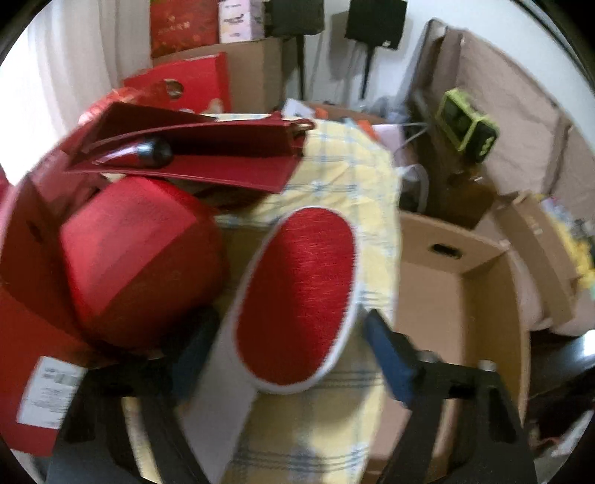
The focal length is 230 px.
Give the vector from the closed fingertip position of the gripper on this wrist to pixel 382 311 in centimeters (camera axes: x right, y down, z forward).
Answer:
(5.5, 0.4, 0.2)

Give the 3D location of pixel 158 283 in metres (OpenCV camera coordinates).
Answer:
(-0.053, 0.015, 0.079)

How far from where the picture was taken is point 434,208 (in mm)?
345

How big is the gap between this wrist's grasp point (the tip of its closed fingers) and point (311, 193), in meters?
0.096

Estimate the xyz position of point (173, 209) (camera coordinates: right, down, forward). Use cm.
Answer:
(-4.9, -1.5, 8.5)

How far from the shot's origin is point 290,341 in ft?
0.301

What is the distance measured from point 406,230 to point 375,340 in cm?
28.1

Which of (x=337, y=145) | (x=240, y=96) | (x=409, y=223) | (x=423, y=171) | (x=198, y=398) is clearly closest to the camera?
(x=198, y=398)

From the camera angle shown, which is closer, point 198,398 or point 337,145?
point 198,398

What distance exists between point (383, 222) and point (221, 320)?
0.139 metres

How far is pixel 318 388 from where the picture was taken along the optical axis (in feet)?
0.326

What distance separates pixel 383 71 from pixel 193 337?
1072 millimetres

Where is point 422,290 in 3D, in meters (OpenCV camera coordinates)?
(0.228, 0.077, 0.349)

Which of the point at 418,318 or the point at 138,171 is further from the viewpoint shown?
the point at 418,318

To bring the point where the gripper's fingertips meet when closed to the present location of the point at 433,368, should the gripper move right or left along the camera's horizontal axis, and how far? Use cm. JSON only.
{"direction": "right", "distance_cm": 5.0}

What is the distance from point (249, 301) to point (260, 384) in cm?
3.8

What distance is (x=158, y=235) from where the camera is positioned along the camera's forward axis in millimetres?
78

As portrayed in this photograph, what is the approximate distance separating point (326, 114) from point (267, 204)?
0.542 meters

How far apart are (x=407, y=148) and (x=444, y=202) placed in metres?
0.306

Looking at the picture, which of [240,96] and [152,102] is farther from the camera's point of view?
[240,96]

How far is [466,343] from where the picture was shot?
0.280 metres

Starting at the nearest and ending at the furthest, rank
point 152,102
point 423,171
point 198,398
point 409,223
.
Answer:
point 198,398
point 152,102
point 409,223
point 423,171

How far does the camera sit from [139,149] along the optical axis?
8.5 cm

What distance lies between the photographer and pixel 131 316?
2.80 inches

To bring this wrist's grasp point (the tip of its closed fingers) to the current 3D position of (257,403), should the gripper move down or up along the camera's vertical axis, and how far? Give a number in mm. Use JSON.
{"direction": "down", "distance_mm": 41}

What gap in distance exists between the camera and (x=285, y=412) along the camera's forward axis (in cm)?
9.2

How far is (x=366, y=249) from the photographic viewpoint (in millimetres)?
151
